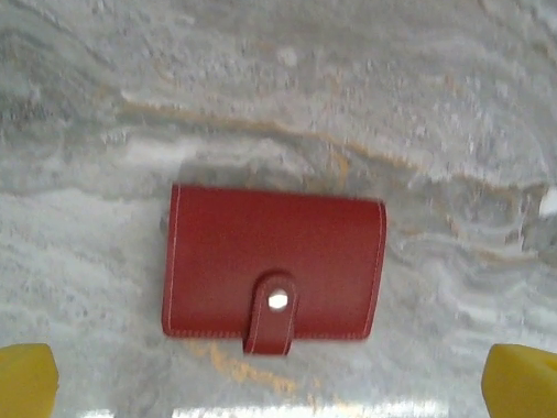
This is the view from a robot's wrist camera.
- Tell me how far into the scene the holder at 274,273 sits, measured from the camera. No need to be exact.
- About 21 centimeters.
- Tell me how far into the scene point 120,86 sits, measured from the camera. No need to be exact.
- About 21 centimeters.
- Tell me how far into the scene point 259,160 sits, measured from the camera. No need to be exact.
- About 22 centimeters.
